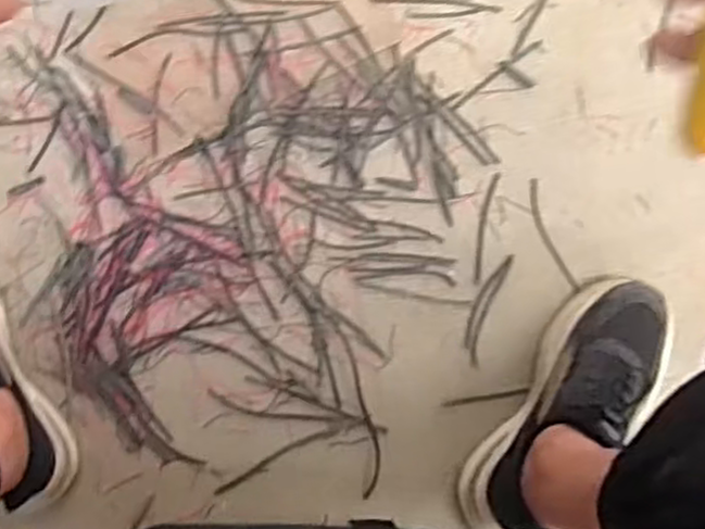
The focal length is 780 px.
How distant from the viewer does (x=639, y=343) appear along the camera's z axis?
30.43 inches

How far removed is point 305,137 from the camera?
759 millimetres

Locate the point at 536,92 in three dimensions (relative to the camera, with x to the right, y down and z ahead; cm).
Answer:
(17.3, -16.9, 80.1)

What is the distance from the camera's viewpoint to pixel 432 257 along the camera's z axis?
30.89 inches

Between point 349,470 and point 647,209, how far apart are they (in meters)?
0.379

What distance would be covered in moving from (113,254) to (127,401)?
0.141 metres

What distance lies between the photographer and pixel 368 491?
777mm

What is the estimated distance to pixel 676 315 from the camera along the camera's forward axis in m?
0.807

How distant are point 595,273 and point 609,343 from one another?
81 millimetres

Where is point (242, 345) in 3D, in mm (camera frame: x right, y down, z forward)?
(-107, 78, 754)

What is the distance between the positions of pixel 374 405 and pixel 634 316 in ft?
0.805

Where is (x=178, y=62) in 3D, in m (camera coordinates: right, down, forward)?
(-0.170, -0.199, 0.742)

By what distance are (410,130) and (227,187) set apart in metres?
0.185

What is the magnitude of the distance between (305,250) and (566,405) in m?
0.259

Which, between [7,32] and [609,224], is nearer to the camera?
[7,32]

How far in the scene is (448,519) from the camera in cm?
78.8

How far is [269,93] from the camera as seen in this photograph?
29.64 inches

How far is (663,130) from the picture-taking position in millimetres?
815

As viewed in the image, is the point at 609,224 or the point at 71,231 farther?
the point at 609,224

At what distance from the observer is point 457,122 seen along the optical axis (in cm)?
78.9
